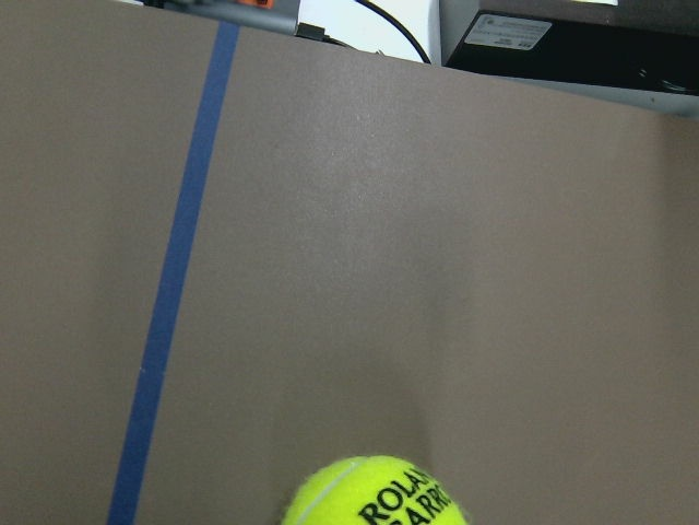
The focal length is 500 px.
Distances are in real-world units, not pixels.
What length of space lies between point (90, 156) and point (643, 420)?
0.935 feet

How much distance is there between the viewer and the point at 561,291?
248mm

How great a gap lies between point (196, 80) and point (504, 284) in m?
0.177

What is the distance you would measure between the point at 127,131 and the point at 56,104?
0.033 m

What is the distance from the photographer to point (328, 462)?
214mm

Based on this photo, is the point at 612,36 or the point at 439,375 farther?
the point at 612,36

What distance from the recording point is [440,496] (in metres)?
0.172

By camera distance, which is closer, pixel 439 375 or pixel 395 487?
pixel 395 487

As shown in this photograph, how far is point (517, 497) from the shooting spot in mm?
221

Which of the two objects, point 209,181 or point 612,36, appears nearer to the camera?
point 209,181

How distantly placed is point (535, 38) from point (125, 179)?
0.913 feet

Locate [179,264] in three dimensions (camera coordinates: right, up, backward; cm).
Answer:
(-7.5, -0.2, -22.1)

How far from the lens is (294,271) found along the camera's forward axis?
229 mm

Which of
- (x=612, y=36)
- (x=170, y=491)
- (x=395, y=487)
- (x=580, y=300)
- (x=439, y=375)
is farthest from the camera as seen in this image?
(x=612, y=36)

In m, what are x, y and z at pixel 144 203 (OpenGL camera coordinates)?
(-0.091, 0.025, -0.224)

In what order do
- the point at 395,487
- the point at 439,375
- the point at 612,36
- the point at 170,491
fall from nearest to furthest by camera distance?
the point at 395,487 → the point at 170,491 → the point at 439,375 → the point at 612,36

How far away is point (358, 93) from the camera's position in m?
0.251

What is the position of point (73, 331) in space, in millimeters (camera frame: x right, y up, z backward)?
(-114, -30, -209)

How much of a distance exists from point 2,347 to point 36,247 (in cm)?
4.2

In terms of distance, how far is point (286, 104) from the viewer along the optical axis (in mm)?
244

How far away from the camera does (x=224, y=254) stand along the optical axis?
22.5 cm

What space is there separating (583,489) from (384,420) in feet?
0.319

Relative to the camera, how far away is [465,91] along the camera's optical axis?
0.261m
